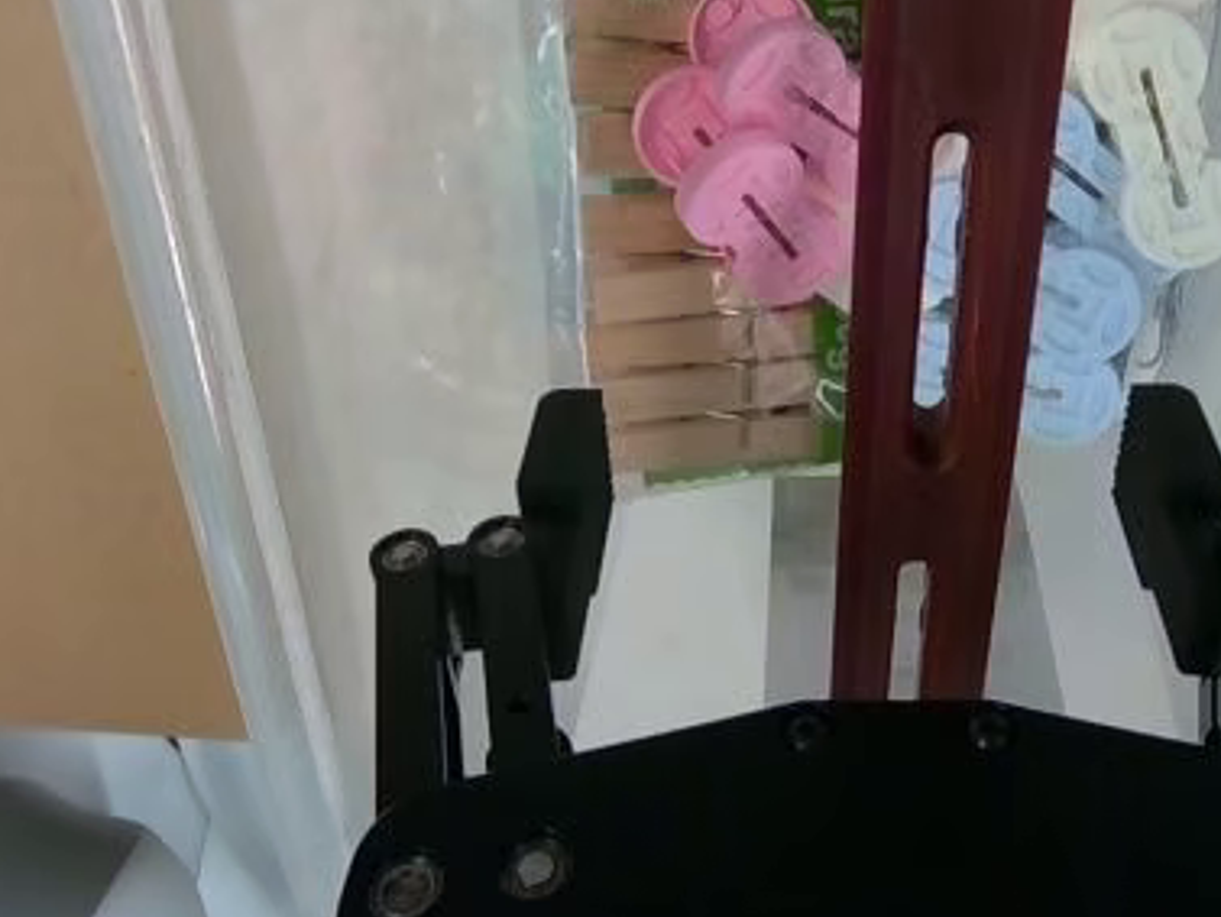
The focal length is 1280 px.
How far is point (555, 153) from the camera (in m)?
0.26
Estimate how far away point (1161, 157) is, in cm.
24.1
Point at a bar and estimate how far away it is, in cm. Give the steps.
Pixel: (931, 8)
Edges: (864, 102), (1055, 114)
Size in the image = √((1055 − 864)² + (114 − 102)²) = 191 px
Physical size ≈ 1.6 cm
Distance = focal length × physical size ÷ size in the image = 1280 × 1.6 ÷ 191 = 10.7 cm
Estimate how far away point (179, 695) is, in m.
0.46
